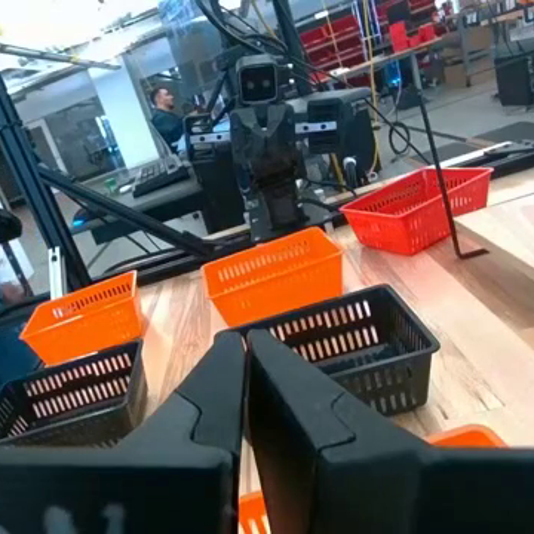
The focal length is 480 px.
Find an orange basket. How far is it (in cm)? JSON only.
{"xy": [85, 321], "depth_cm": 61.4}
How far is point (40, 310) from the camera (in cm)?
67.4
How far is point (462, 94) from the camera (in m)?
3.536
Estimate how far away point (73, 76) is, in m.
3.553
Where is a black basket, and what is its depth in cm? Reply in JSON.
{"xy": [66, 401], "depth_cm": 49.2}
